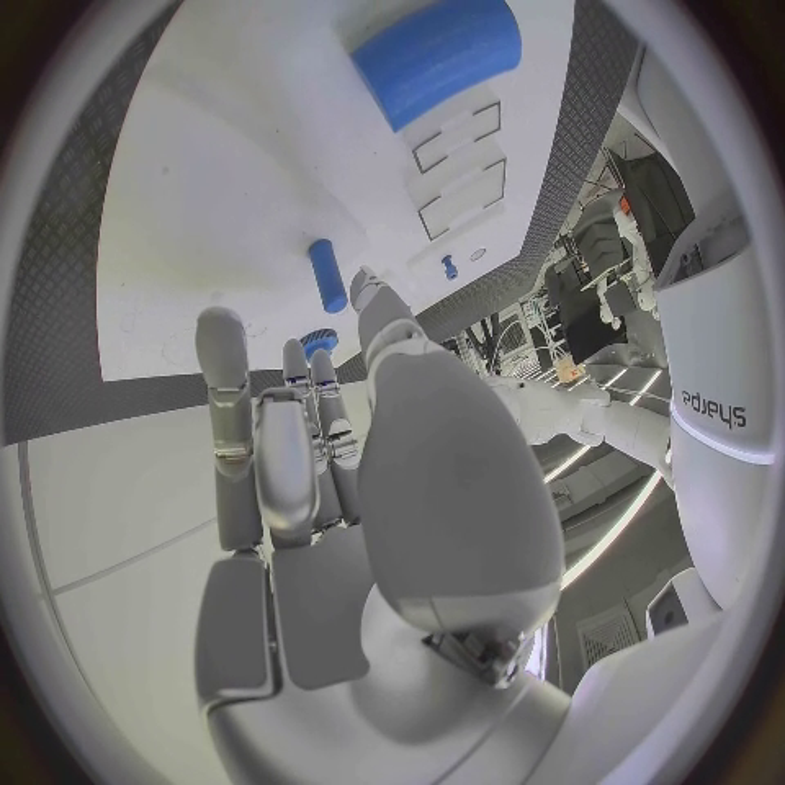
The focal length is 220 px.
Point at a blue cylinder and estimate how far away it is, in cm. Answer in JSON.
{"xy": [322, 257], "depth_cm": 12.9}
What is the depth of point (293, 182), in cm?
8.8
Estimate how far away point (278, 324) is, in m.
0.21
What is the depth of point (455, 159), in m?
0.10
